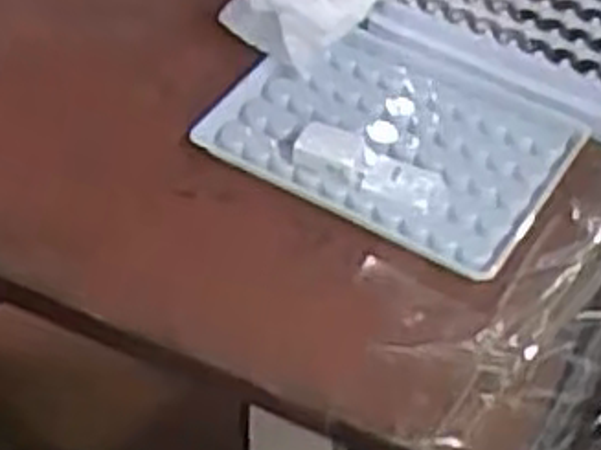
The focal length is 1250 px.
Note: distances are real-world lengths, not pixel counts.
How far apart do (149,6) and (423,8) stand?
114 millimetres

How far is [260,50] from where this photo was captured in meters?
0.500

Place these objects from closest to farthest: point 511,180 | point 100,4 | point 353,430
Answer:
point 353,430, point 511,180, point 100,4

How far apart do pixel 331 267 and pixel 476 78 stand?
10.5 centimetres

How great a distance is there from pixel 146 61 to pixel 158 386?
47.9cm

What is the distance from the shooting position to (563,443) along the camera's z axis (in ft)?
1.292

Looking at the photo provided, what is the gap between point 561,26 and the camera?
0.494 meters

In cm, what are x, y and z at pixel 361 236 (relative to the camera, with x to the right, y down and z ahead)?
(2.2, 0.4, 45.1)

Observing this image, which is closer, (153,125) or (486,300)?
(486,300)

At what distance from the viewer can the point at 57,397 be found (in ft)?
3.312

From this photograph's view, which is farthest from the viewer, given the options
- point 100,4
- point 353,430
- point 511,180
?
point 100,4

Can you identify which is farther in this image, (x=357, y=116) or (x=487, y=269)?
(x=357, y=116)

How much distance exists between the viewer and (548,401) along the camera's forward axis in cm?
40.5

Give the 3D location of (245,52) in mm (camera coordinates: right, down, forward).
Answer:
(-22, -69, 497)

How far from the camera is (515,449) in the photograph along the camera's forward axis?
39.4 cm

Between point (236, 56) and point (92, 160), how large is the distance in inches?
2.78

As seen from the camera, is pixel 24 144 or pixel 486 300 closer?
pixel 486 300

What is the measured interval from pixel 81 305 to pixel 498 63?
18.6 cm

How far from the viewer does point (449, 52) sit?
49.7 cm

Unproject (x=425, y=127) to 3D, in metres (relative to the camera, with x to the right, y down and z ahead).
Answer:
(0.048, -0.038, 0.480)

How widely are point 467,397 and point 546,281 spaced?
0.056 meters

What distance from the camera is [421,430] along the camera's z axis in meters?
0.392

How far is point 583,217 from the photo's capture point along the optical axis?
0.452 m
